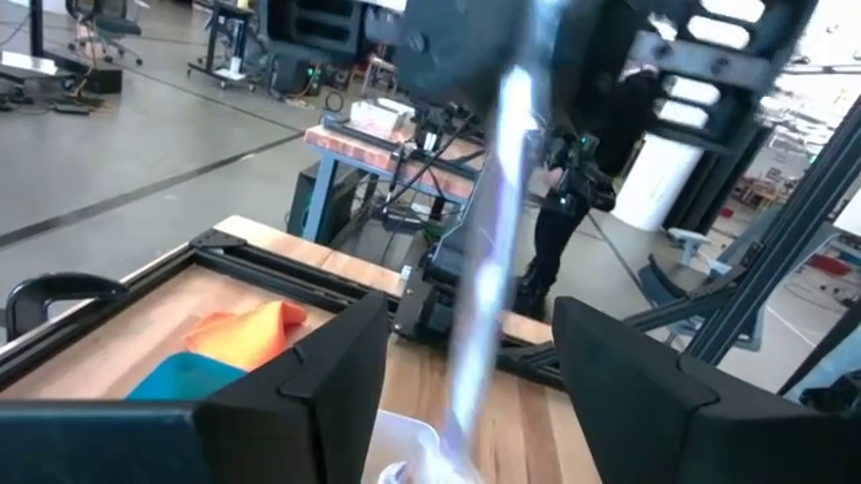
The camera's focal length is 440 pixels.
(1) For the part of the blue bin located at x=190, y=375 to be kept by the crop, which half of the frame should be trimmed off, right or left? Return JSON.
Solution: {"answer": "right"}
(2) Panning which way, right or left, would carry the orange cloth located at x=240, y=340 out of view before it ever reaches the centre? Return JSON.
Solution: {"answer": "right"}
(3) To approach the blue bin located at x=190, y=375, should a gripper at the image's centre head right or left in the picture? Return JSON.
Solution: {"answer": "left"}
